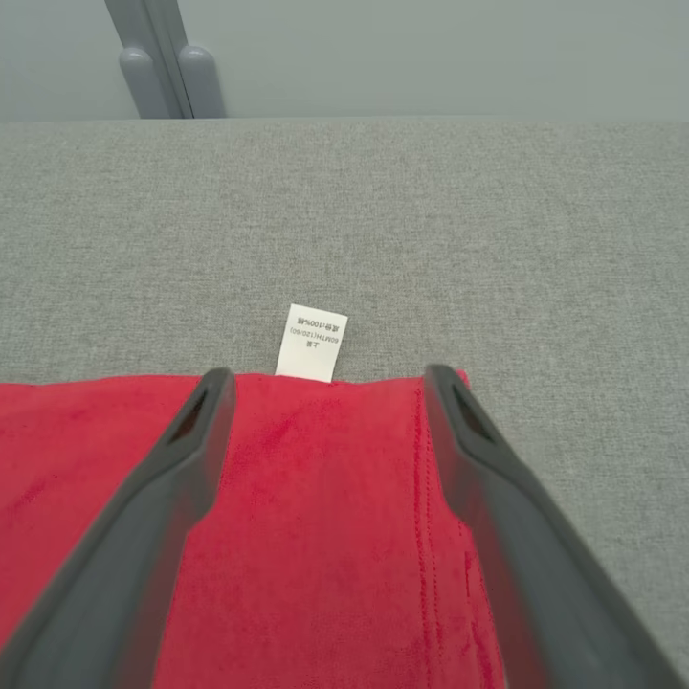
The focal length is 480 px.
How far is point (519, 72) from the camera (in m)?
0.527
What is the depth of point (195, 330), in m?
0.228
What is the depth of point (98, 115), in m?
0.597
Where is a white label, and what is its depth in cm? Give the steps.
Position in the image: (312, 343)
Opposite edges: (304, 377), (319, 309)
Size in the image = sqrt((319 - 304)**2 + (377 - 309)**2) = 70 px
Physical size ~ 3.2 cm
Depth = focal length * physical size / size in the image = 480 * 3.2 / 70 = 21.9 cm
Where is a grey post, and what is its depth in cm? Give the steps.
Position in the image: (167, 66)
Opposite edges: (122, 69), (204, 49)
Size in the image = sqrt((204 - 122)**2 + (69 - 49)**2) = 84 px
Physical size ~ 9.8 cm
Depth = focal length * physical size / size in the image = 480 * 9.8 / 84 = 56.0 cm
